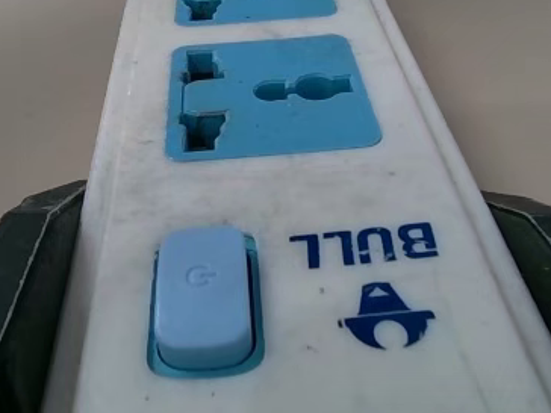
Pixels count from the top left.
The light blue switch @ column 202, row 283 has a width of 1.1 cm.
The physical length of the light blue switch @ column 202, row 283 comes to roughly 1.6 cm.
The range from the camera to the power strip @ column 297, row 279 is 6.9 cm.
